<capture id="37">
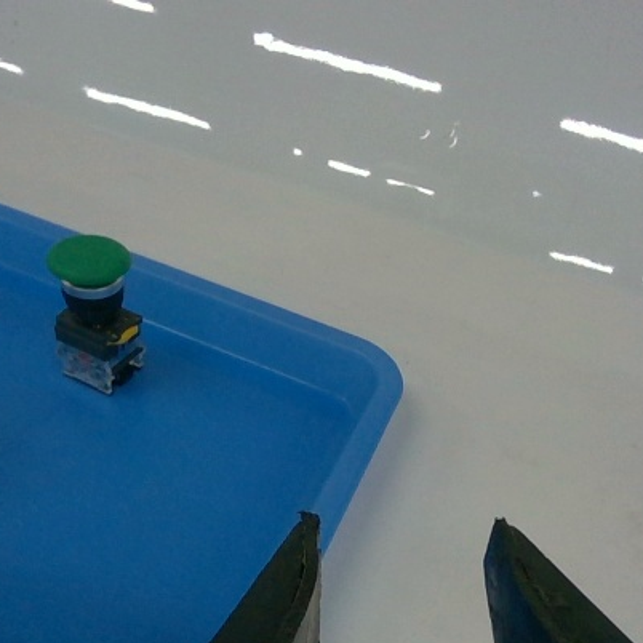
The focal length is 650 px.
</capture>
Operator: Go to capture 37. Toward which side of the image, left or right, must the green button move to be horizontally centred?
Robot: Right
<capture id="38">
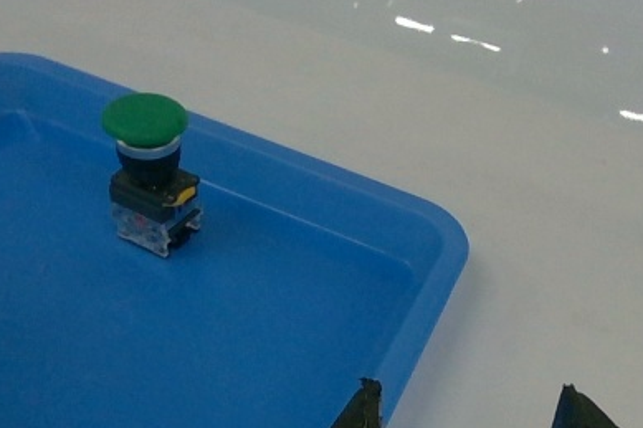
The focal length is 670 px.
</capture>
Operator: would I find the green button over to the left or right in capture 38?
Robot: Left
